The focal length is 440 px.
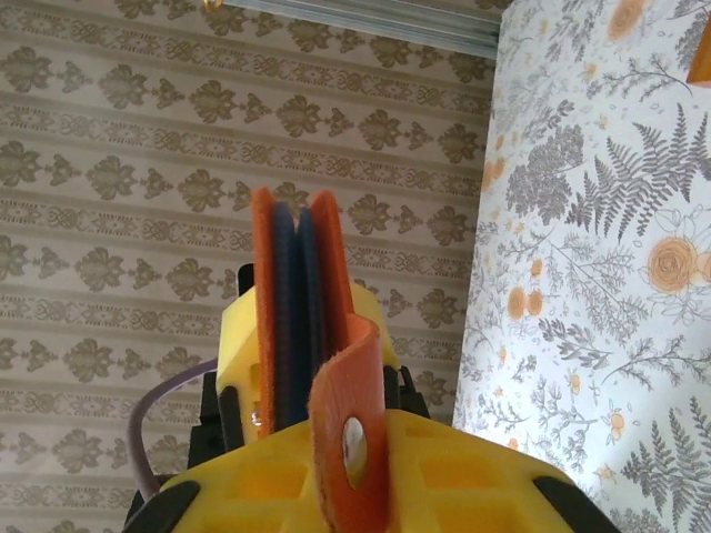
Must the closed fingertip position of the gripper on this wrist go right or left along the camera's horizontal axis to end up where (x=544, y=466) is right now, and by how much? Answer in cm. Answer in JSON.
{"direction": "right", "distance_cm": 2.8}

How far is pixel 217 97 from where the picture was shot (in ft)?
2.239

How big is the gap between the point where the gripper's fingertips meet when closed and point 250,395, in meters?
0.052

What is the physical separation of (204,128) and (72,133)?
0.196m

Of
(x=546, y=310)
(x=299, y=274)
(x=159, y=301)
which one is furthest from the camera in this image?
(x=159, y=301)

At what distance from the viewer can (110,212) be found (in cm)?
66.3

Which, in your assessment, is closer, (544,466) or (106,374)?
(544,466)

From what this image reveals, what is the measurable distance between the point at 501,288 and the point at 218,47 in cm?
56.6

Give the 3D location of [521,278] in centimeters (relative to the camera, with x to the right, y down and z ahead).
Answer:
(19.3, 1.4, 51.5)

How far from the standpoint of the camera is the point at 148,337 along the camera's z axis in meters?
0.674

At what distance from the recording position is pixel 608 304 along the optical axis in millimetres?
366

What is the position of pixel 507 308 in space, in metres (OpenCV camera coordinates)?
(0.185, 0.052, 0.540)

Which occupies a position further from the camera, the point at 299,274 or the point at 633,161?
the point at 633,161

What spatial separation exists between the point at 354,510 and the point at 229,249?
661 mm

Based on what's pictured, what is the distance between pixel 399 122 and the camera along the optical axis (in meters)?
0.726

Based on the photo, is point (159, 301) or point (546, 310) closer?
point (546, 310)

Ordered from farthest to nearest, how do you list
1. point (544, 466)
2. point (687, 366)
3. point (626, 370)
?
point (626, 370), point (687, 366), point (544, 466)

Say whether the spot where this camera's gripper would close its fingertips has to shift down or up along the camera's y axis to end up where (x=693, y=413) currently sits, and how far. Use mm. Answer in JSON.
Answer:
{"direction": "down", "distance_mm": 61}

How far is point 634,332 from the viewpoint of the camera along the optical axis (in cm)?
33.5

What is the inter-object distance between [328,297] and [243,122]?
666 mm

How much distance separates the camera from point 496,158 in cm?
62.2

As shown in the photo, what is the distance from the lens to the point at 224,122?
2.248 ft

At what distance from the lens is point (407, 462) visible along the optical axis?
6.8cm

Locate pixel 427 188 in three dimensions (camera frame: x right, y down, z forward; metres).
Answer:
(0.116, -0.132, 0.735)

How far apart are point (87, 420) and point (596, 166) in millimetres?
769

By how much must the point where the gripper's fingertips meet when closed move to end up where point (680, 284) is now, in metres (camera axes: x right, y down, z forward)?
(0.224, -0.023, 0.207)

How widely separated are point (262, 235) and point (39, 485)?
813 mm
